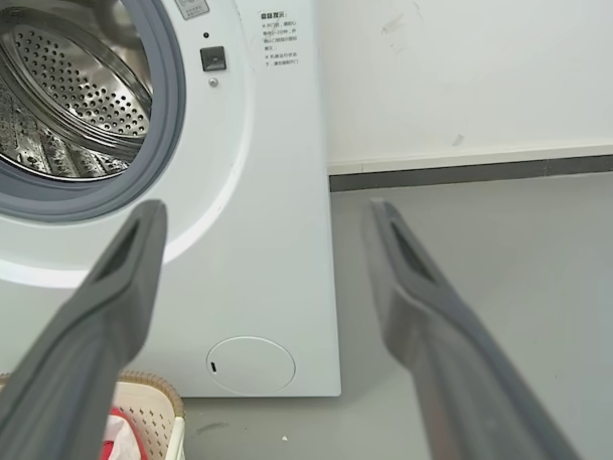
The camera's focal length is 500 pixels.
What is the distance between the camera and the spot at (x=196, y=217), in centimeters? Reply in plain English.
The estimated depth of the spot at (x=196, y=217) from the camera is 54.3cm.
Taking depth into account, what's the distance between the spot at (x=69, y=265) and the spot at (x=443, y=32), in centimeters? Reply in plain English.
The direct distance between the spot at (x=69, y=265) and the spot at (x=443, y=32) works out to 83.1cm.
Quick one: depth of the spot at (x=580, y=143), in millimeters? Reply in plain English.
Looking through the camera, the spot at (x=580, y=143) is about 1140mm away.
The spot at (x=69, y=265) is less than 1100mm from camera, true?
yes
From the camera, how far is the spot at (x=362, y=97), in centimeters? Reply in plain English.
Measured from the camera, the spot at (x=362, y=97) is 108.1cm away.
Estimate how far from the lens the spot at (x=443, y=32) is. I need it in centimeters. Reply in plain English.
The spot at (x=443, y=32) has a depth from the camera of 100.4cm.
